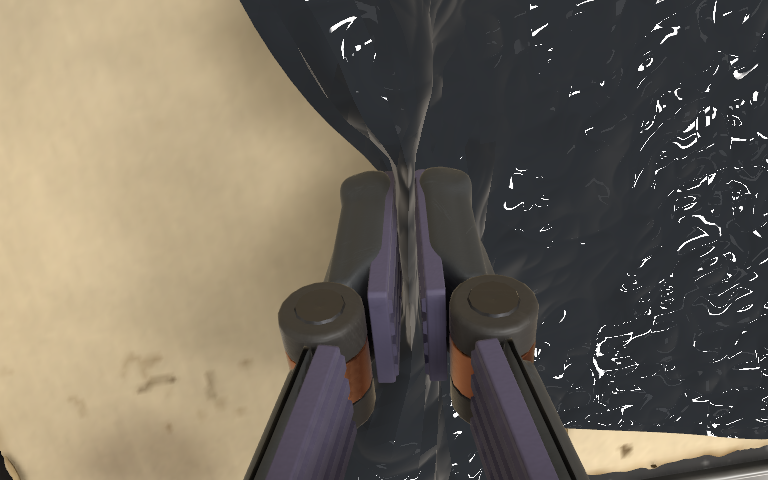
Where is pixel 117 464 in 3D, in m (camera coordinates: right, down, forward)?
(-0.109, 0.092, 0.246)

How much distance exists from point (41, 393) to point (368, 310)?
0.599 ft

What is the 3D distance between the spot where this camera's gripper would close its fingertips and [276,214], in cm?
8.9

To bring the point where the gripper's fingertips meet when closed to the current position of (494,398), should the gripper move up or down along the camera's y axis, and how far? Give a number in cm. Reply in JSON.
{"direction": "down", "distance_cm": 2.2}

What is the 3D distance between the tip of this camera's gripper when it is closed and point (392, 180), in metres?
0.016

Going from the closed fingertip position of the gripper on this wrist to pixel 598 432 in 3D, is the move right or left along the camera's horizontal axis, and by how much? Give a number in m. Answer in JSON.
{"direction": "right", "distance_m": 0.081}

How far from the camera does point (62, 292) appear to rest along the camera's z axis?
0.222 meters

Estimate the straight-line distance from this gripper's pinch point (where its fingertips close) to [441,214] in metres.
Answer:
0.016

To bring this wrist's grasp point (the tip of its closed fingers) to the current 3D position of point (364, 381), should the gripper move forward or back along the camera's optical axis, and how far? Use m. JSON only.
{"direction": "back", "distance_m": 0.028}

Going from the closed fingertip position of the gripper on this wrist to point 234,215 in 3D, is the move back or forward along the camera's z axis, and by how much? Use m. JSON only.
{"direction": "forward", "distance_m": 0.076}

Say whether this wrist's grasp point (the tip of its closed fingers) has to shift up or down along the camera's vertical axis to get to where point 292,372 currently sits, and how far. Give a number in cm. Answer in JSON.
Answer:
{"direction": "down", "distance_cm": 1.9}

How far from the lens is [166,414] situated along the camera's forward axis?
23.9 cm

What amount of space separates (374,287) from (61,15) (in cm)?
15.5

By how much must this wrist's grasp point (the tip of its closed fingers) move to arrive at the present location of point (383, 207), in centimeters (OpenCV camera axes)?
(-0.6, -0.8, -0.9)

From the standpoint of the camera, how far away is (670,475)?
25.5 centimetres

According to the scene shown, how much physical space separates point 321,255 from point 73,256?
9.0cm

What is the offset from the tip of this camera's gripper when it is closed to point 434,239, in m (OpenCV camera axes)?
(0.004, -0.002, -0.020)

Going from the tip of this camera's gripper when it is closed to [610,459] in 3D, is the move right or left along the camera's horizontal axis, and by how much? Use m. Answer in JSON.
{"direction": "right", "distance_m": 0.087}

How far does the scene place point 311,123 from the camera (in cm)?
20.3

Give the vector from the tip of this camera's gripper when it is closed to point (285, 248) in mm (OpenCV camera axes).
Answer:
(-41, 2, 80)
